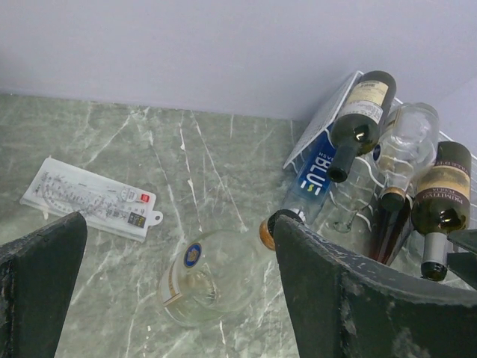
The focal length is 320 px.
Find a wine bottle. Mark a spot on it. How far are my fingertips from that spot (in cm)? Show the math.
Where the fingertips would meet: pixel (178, 219), depth: about 14.9 cm
Wine bottle: pixel (365, 108), depth: about 51.3 cm
Ahead = object depth - fingertip depth = 51.3 - 14.9 = 36.4 cm
Right of the fingertips: about 28.4 cm
Down from the fingertips: about -13.4 cm
Total distance = sqrt(ahead^2 + right^2 + down^2) = sqrt(36.4^2 + 28.4^2 + (-13.4)^2) = 48.1 cm
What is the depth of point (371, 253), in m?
0.572
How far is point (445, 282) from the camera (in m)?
0.627
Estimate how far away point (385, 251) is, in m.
0.561
